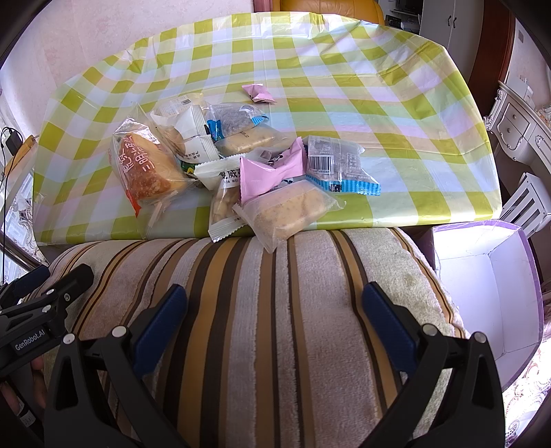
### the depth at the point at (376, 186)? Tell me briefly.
Looking through the camera, the point at (376, 186) is about 17.0 cm away.

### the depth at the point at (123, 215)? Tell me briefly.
Looking through the camera, the point at (123, 215) is about 20.6 cm away.

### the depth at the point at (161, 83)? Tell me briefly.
Looking through the camera, the point at (161, 83) is about 40.9 cm away.

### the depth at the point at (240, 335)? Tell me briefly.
Looking through the camera, the point at (240, 335) is about 9.0 cm away.

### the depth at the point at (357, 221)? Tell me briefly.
Looking through the camera, the point at (357, 221) is about 18.9 cm away.

